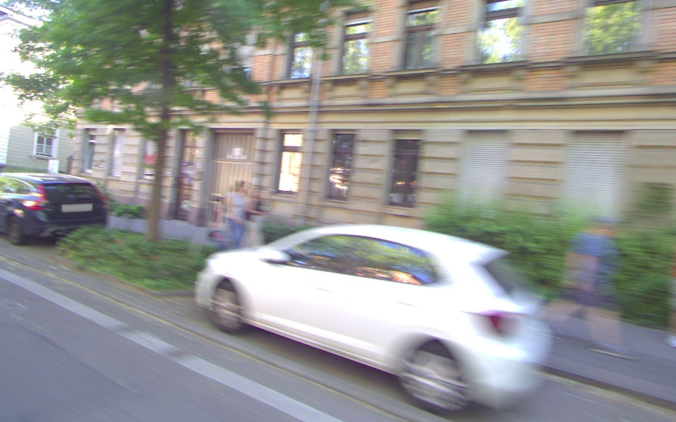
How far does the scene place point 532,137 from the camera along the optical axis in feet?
30.4

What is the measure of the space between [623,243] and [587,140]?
8.89 feet

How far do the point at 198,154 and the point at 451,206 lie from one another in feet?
32.5

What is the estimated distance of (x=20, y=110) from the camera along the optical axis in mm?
25133

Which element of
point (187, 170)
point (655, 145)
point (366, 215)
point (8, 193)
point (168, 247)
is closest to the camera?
point (168, 247)

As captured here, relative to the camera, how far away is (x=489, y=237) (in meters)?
8.24

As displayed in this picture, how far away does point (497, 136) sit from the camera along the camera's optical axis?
995 cm

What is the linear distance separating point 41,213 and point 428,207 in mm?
8757

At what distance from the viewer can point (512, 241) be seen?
8110 mm

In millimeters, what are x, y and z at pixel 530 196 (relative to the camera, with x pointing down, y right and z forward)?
(-305, 4337, 9080)

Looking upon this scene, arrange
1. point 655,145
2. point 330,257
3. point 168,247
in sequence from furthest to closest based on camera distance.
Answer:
point 655,145 > point 168,247 > point 330,257

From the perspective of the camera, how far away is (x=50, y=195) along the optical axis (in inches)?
333

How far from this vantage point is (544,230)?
25.5 feet

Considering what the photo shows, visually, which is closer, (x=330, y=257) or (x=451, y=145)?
(x=330, y=257)

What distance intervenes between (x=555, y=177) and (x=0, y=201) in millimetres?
12223

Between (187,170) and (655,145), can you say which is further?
(187,170)

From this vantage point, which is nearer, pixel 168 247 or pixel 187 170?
pixel 168 247

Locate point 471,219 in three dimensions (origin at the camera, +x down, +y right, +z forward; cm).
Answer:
(18, 285, 861)

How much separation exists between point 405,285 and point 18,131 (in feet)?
97.3

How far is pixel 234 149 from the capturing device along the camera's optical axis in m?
14.5

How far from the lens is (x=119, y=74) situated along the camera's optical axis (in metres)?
6.73

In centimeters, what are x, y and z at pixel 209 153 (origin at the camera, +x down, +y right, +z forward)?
(-207, -477, 1486)

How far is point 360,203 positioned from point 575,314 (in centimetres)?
649
